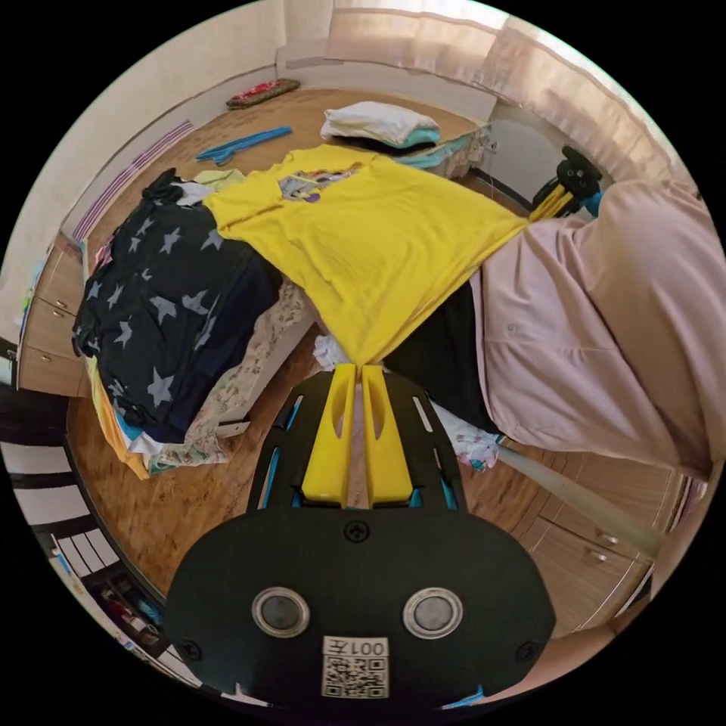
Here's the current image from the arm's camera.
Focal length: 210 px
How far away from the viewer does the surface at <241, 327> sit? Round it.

0.41m.

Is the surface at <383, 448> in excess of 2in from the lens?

Yes.

